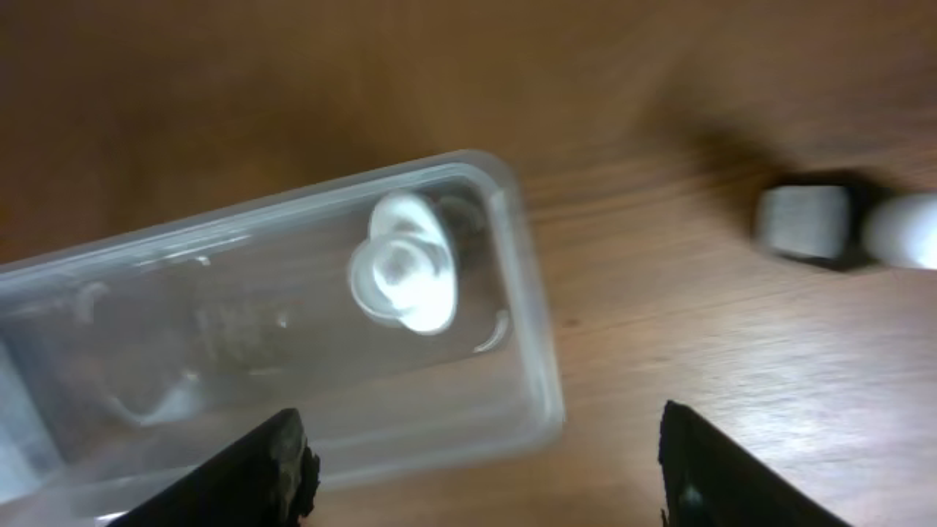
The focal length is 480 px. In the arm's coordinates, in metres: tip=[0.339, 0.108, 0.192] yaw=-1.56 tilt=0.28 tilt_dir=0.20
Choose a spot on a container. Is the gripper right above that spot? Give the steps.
Container: pixel (186, 327)
Spot straight below the gripper: (483, 268)
Error right in the picture ~ -0.199 m
Error up in the picture ~ -0.045 m
Picture right, in the arm's axes = (cos(yaw), sin(yaw)) = (cos(-1.56), sin(-1.56)) = (0.011, -1.000)
Picture up, in the arm's axes = (-sin(yaw), cos(yaw)) = (1.000, 0.011)
Move = error right * picture right + error up * picture up = -0.199 * (0.011, -1.000) + (-0.045) * (1.000, 0.011) = (-0.047, 0.199) m
Goal = tip + move = (0.339, 0.108) + (-0.047, 0.199) = (0.292, 0.307) m
Length of the move = sqrt((-0.047)**2 + 0.199**2) = 0.204 m
Lined up (within 0.02 m)? 0.204 >= 0.02, so no
